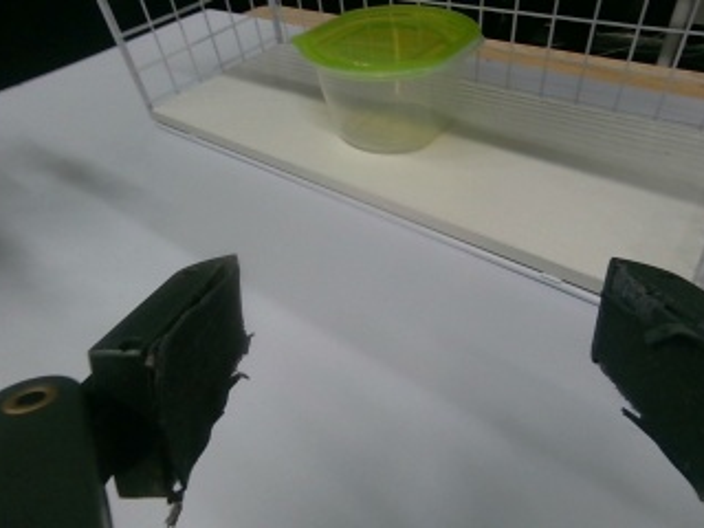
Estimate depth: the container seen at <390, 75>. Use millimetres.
251 millimetres.
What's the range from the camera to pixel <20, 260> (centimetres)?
29.4 centimetres.
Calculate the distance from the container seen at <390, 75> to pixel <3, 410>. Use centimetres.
23.2 centimetres.
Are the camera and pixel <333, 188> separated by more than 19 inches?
Nope.
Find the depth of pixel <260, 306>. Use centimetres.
24.7 centimetres.
